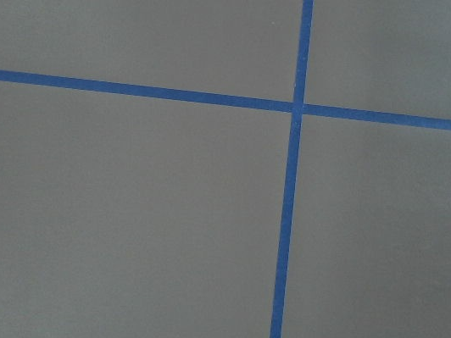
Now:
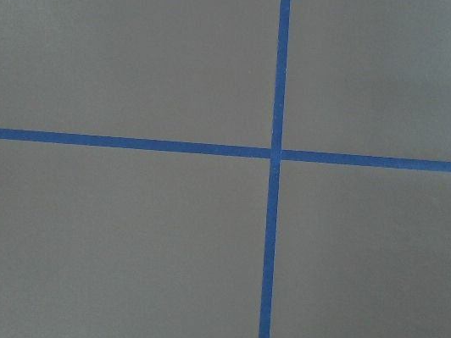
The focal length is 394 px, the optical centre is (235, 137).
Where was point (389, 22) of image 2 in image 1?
out of view
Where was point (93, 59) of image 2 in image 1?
[112, 4]
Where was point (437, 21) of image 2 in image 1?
out of view
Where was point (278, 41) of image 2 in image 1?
out of view
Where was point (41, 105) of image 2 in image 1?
[57, 49]
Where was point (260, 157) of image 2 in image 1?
[281, 110]
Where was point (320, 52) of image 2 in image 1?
[346, 6]
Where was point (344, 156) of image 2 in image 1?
[367, 112]
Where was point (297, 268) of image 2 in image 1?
[316, 225]
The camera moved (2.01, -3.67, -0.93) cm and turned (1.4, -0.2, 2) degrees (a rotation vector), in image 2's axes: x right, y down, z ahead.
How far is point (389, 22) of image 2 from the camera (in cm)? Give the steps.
Same point in image 1: out of view, so can't triangulate
Depth by eye: about 39.2 cm
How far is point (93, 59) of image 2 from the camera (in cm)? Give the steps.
Same point in image 1: (112, 4)
Lens distortion: small
With the camera's turn undone = (112, 4) rotated by (-1.4, 0.2, -2) degrees = (110, 19)
Parallax in y = 19 - 59 = -40 px
Pixels from centre = 19 - 137 = -118 px
Depth = (focal length * move down - pixels from centre * move ahead) / parallax = (394 * (-3.67) - (-118) * (-0.93)) / (-40) = (-1445.98 - 109.74) / (-40) = -1555.72 / (-40) = 38.9 cm
